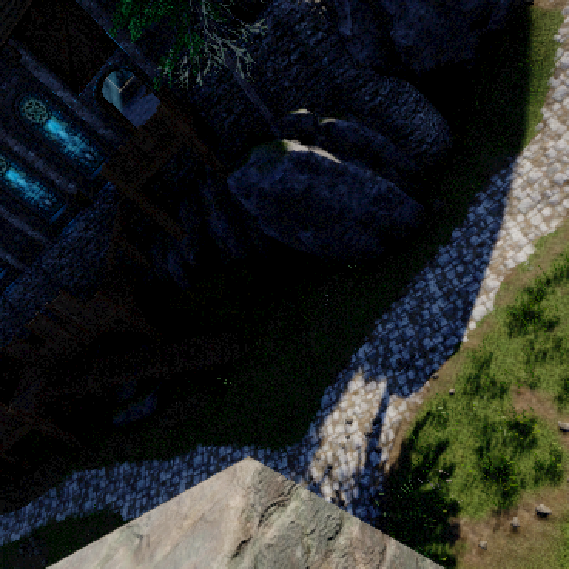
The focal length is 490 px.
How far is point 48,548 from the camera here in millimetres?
18797

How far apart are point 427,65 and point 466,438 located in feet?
42.5

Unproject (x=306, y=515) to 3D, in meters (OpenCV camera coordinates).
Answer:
(0.05, 0.57, 1.17)

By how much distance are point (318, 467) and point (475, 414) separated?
4.98 m

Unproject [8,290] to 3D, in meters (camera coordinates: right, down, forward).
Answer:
(-13.91, 0.33, 23.37)

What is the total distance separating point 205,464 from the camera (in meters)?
17.8

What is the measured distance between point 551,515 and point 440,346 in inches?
218

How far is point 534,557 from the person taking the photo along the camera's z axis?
10.6 metres

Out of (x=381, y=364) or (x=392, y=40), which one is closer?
(x=381, y=364)

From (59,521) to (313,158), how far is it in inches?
704

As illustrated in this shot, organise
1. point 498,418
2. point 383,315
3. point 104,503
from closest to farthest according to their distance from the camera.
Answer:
1. point 498,418
2. point 383,315
3. point 104,503

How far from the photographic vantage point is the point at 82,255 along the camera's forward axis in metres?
22.4

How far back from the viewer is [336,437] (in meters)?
15.7

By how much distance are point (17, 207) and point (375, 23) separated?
52.6 ft

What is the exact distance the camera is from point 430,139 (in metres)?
20.3

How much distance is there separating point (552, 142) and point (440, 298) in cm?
591

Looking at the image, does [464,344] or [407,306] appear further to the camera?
[407,306]

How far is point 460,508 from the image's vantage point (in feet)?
39.8

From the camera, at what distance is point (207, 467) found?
58.1ft

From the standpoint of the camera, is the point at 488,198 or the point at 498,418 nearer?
the point at 498,418

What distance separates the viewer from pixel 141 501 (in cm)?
1809

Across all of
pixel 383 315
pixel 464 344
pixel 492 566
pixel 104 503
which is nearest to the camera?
pixel 492 566

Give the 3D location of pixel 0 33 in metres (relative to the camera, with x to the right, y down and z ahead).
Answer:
(-9.97, -8.71, 17.06)
